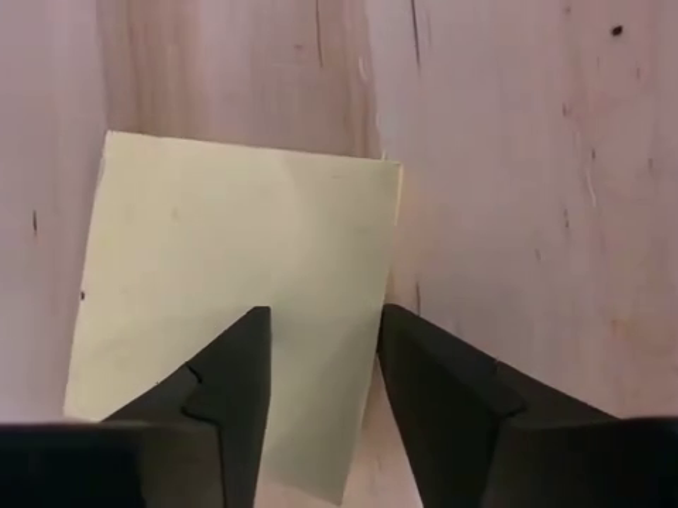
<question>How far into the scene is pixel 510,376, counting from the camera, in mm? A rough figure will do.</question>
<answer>~74 millimetres</answer>
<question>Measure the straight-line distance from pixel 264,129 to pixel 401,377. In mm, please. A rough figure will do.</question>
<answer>~59 millimetres</answer>
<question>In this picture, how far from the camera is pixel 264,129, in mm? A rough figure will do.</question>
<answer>~98 millimetres</answer>
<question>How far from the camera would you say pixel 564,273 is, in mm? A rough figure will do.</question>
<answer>~93 millimetres</answer>
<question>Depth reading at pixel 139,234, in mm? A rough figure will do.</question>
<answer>~94 millimetres</answer>
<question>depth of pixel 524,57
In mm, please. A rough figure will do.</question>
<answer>~92 millimetres</answer>
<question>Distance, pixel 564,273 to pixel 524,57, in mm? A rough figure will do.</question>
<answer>~42 millimetres</answer>
